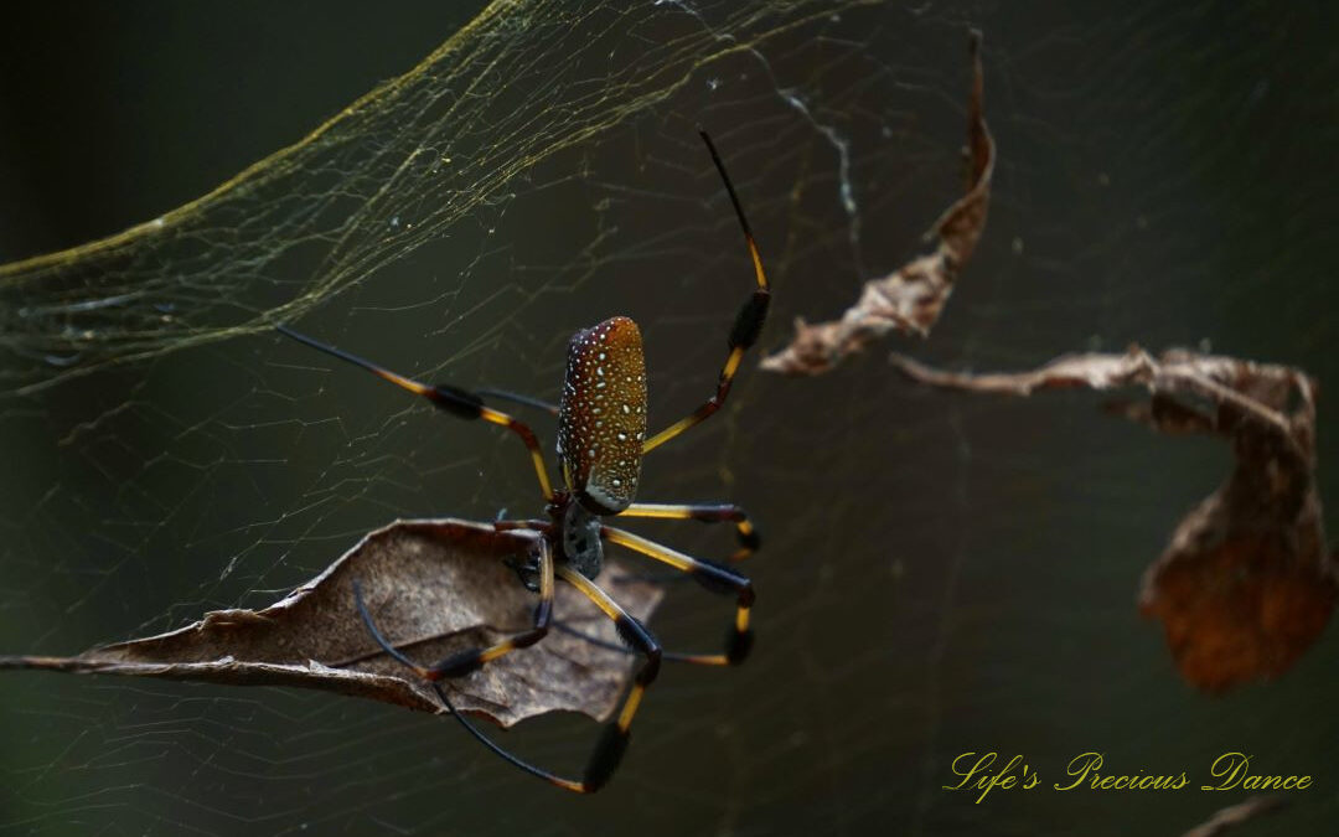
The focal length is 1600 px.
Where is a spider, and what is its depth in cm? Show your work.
Position in the image: (593, 501)
Edge pixels: (539, 774), (701, 132)
Size in pixels = √((701 - 539)² + (774 - 132)²) = 662 px
Actual size ≈ 8.1 cm
Distance = focal length · actual size / size in pixels = 1600 · 8.1 / 662 = 19.6 cm
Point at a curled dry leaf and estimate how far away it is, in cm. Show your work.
Position in the image: (916, 278)
Edge pixels: (817, 373), (981, 34)
Size in pixels = √((981 - 817)² + (373 - 34)²) = 377 px
Actual size ≈ 5.0 cm
Distance = focal length · actual size / size in pixels = 1600 · 5.0 / 377 = 21.2 cm
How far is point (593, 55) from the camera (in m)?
0.20
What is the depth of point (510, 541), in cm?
19.6
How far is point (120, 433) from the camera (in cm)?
21.5
